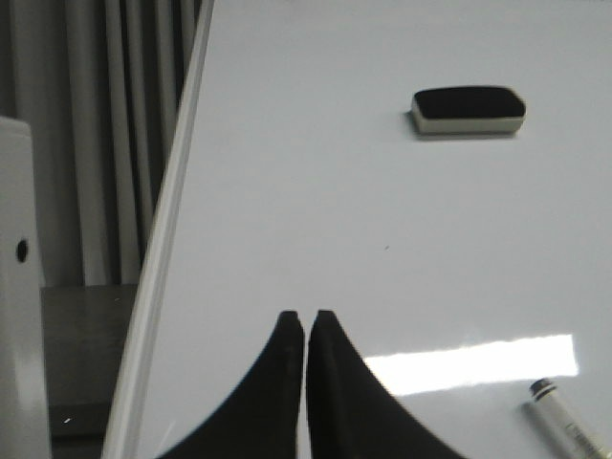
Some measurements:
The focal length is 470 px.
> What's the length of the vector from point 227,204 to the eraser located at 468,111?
Measured point to point, point 227,204 and the eraser located at 468,111 are 27.1 cm apart.
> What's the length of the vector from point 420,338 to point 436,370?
Measured point to point, point 420,338 and point 436,370 are 2.4 cm apart.
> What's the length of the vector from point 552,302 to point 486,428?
Measured point to point, point 552,302 and point 486,428 are 12.0 cm apart.
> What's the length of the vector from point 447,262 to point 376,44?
Measured point to point, point 447,262 and point 376,44 are 38.6 cm apart.
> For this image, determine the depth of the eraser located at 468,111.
From where the picture was taken, the eraser located at 468,111 is about 49.7 cm away.
